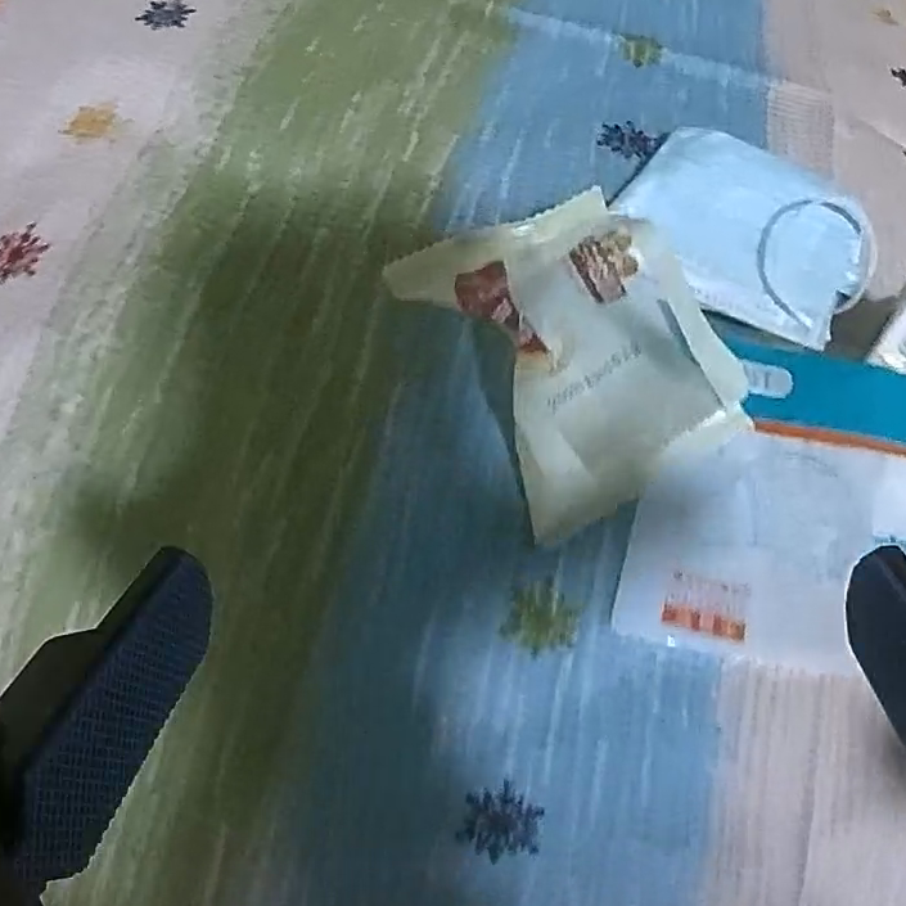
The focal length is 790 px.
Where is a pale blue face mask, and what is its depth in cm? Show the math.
Location: (752, 238)
Edge pixels: (637, 171), (859, 298)
Size in the image = √((859 - 637)² + (298 - 171)²) = 256 px
Physical size ≈ 8.7 cm
Distance from the camera = focal length · physical size / size in the image = 790 · 8.7 / 256 = 26.8 cm
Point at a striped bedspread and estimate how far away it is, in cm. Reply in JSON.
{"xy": [1, 159], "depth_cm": 22.8}
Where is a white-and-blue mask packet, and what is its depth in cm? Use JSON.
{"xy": [901, 521], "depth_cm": 21.6}
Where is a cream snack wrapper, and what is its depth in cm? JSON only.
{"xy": [603, 379], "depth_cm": 19.4}
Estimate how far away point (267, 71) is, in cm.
27.1
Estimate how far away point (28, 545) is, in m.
0.179
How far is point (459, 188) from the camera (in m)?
0.266
